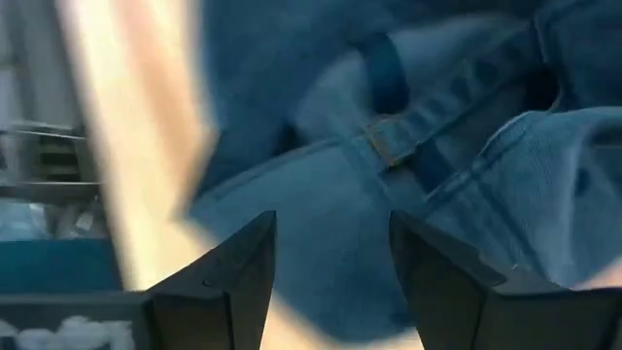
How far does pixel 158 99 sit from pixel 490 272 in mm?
255

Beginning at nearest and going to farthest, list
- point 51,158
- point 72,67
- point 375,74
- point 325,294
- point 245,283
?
point 245,283, point 325,294, point 375,74, point 51,158, point 72,67

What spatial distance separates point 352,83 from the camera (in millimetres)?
181

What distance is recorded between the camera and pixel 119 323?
3.6cm

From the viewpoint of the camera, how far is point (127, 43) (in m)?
0.275

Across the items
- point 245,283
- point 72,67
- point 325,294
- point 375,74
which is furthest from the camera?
point 72,67

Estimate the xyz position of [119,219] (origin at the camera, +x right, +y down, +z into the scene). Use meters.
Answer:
(-0.156, 0.035, 0.257)

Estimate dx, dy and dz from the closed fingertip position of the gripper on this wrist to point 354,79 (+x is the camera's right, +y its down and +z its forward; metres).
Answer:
(0.015, -0.074, 0.072)

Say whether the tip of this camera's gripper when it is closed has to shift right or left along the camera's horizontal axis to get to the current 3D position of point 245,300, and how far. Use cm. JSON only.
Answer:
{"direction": "left", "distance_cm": 2.5}

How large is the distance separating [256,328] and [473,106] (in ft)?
0.442

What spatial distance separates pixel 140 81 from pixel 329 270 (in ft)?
0.735

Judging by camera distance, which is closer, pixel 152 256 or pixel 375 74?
pixel 375 74

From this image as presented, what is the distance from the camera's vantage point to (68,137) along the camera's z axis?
0.242 m

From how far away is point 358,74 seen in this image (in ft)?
0.593

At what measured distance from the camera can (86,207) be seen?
0.261 m

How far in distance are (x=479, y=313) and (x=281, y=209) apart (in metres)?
0.113

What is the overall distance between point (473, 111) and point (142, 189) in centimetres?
23.5

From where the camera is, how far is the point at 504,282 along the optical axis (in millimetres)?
60

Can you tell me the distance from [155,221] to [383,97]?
0.609ft

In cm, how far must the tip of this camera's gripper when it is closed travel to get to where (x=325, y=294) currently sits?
5.8

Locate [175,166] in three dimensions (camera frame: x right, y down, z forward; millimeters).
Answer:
(-100, -7, 234)

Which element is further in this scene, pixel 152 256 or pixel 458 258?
pixel 152 256

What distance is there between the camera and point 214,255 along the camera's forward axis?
0.073 meters

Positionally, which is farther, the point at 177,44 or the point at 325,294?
the point at 177,44

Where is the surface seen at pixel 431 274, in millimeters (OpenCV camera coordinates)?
(30, 24, 77)

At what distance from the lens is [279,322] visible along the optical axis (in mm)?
183

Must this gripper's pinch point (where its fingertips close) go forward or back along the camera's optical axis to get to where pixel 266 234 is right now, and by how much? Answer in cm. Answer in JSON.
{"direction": "back", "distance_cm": 2.2}
